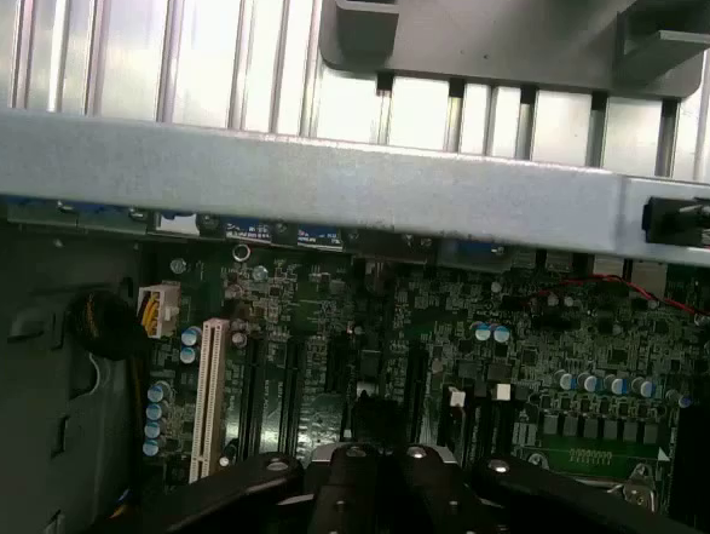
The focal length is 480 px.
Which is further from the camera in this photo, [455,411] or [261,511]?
[455,411]

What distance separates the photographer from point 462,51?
0.231m

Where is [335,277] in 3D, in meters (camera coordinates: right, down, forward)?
(-0.011, 0.006, 0.262)

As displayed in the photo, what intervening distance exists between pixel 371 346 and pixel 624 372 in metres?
0.142

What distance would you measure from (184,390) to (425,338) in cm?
13.4

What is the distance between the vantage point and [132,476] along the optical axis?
254mm

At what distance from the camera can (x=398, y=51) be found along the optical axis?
0.761ft

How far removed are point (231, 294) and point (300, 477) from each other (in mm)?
173

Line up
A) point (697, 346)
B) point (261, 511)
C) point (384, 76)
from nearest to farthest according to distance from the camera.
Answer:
point (261, 511)
point (384, 76)
point (697, 346)

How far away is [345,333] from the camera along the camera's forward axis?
0.261 metres

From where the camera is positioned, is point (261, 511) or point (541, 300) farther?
point (541, 300)

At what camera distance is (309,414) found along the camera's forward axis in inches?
10.22

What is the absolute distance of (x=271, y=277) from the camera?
0.262 m

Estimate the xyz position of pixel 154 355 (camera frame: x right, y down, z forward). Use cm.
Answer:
(-10.9, 4.8, 25.7)

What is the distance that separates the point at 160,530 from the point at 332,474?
35 mm

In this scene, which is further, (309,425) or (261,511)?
(309,425)

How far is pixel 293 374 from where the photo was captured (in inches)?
10.23

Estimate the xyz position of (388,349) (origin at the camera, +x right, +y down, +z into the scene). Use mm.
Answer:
(18, 45, 261)

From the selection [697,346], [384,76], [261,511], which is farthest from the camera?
[697,346]

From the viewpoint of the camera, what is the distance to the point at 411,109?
237 mm

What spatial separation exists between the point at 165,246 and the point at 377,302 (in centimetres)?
12.1

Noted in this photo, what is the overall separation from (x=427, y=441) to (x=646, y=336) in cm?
13.6

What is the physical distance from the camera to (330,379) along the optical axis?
26.0 centimetres
